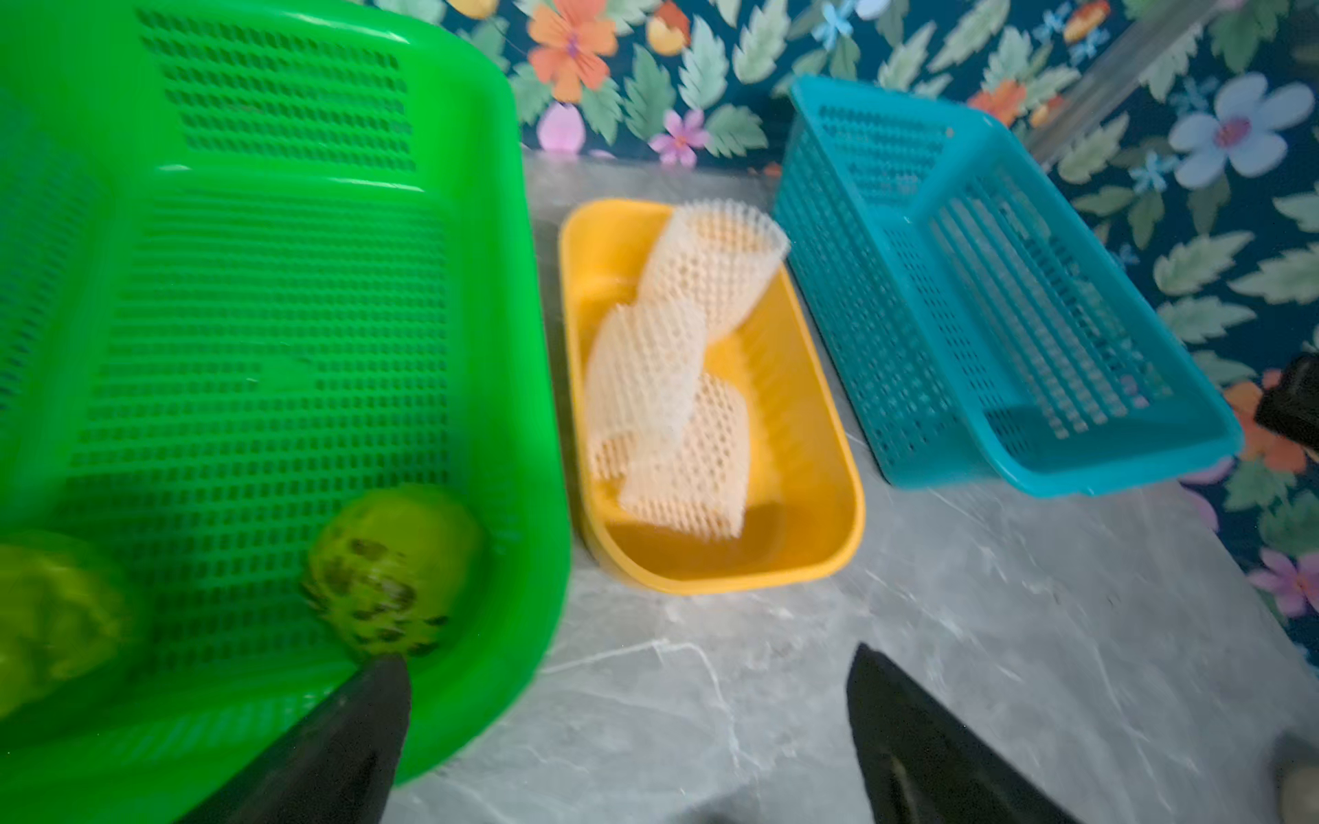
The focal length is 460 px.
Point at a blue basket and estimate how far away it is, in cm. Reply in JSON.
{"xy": [1010, 362], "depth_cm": 44.0}
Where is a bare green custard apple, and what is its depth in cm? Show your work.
Location: (391, 559)
Edges: (321, 533), (457, 598)
Size in the image = sqrt((457 - 321)**2 + (598 - 533)**2) = 151 px
True size ~ 5.8 cm
Depth = focal length * true size / size in the image = 460 * 5.8 / 151 = 17.7 cm
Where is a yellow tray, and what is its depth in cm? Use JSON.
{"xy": [799, 539], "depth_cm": 28.4}
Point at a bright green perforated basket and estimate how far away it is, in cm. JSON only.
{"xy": [272, 333], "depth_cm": 27.4}
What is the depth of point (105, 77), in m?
0.262
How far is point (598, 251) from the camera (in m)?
0.341
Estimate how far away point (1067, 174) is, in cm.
57.4
